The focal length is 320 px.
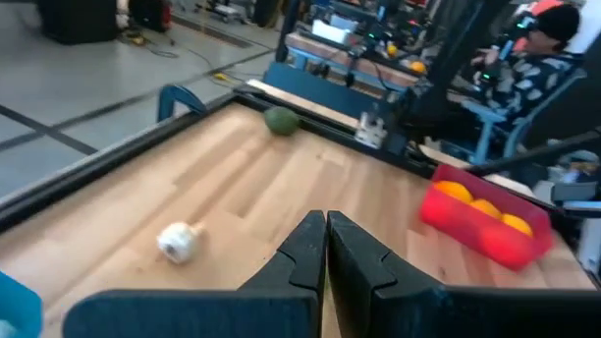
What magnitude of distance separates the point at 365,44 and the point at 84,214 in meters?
1.68

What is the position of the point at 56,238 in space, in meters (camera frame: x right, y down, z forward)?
(-0.245, 0.069, 0.314)

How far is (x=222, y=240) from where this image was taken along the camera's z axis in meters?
0.38

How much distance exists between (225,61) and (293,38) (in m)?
2.40

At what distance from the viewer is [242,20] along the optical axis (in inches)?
224.63

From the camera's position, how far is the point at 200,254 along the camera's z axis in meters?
0.35

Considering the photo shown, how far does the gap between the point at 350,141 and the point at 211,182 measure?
1.089 feet

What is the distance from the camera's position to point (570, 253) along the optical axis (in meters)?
0.58

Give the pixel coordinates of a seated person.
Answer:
(532, 61)

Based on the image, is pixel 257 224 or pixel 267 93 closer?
pixel 257 224

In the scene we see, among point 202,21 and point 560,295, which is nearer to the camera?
point 560,295

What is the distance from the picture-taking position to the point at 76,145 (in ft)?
5.86

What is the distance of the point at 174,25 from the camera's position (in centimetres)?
453.8

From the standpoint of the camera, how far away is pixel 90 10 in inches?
118.58

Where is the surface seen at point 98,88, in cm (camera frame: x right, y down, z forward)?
(-155.7, -61.7, 242.6)

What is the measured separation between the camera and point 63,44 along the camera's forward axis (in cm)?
291.0

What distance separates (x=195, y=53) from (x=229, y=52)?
53.3cm

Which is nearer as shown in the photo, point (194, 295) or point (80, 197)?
point (194, 295)
